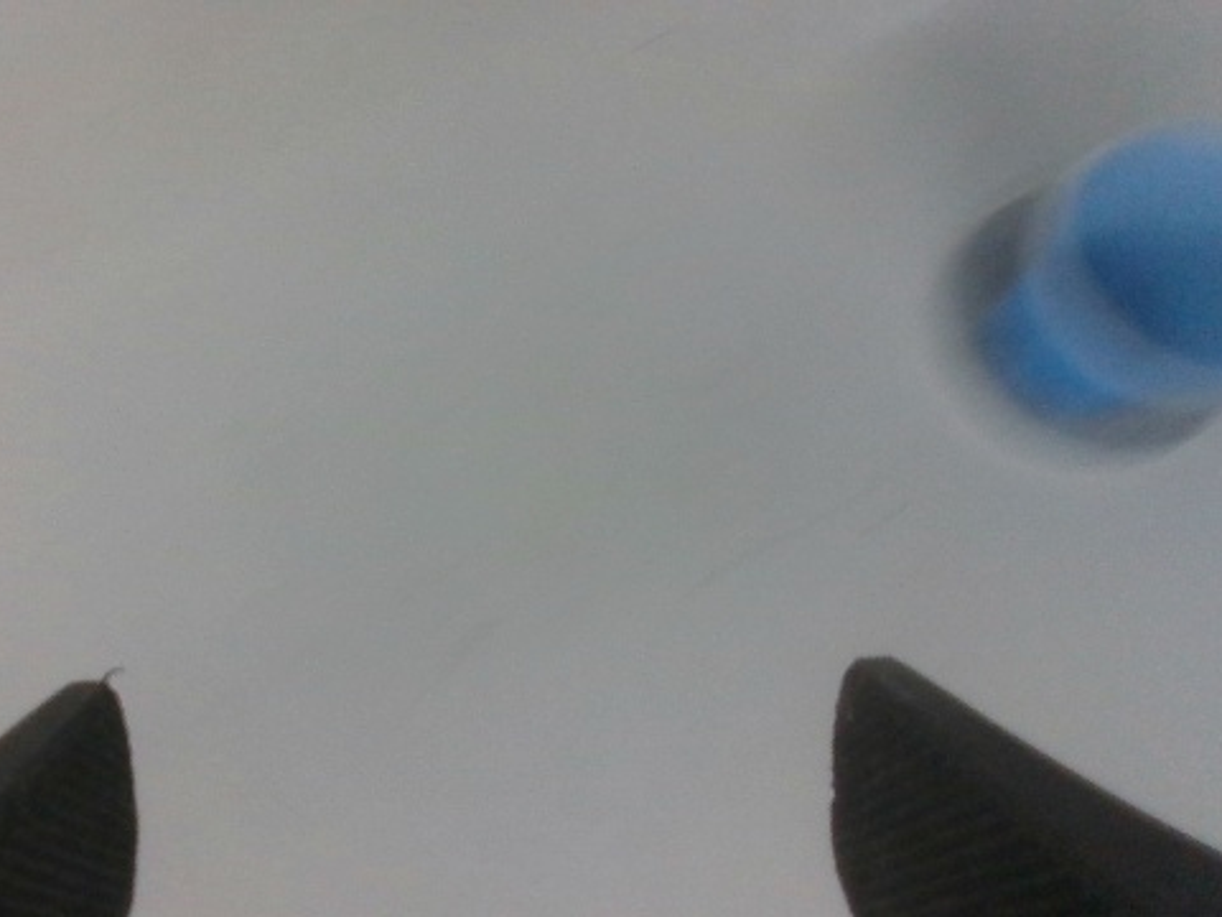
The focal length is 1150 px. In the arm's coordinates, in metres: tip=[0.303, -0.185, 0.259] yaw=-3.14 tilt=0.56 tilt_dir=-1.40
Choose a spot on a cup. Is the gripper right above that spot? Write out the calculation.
Cup: at (1121, 301)
Going straight down, the gripper lands at: (556, 680)
Offset right in the picture ≈ 0.169 m
Offset up in the picture ≈ 0.103 m
Picture right, in the arm's axes = (cos(yaw), sin(yaw)) = (cos(-3.14), sin(-3.14)) = (-1.000, -0.002)
Picture up, in the arm's axes = (-sin(yaw), cos(yaw)) = (0.002, -1.000)
Move = offset right * picture right + offset up * picture up = 0.169 * (-1.000, -0.002) + 0.103 * (0.002, -1.000) = (-0.169, -0.103) m
Goal = tip + move = (0.303, -0.185) + (-0.169, -0.103) = (0.134, -0.288) m
Length of the move = sqrt((-0.169)^2 + (-0.103)^2) = 0.198 m
Lined up (within 0.02 m)? 0.198 >= 0.02, so no
